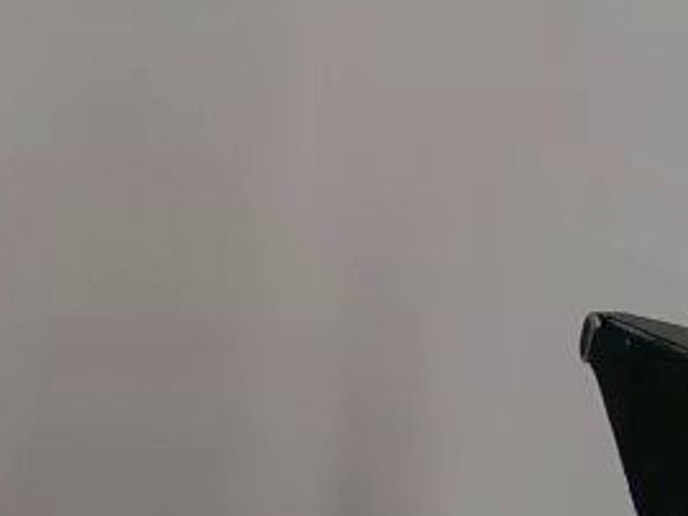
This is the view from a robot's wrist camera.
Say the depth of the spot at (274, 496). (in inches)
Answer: The camera is 7.2in from the spot at (274, 496).
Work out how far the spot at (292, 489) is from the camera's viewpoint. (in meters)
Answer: 0.184m or so.
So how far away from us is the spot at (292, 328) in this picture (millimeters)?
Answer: Roughly 207mm.
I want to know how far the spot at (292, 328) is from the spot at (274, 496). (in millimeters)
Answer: Around 38mm, point to point.
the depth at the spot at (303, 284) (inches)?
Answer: That's 8.4in.
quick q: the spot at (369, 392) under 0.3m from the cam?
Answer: yes
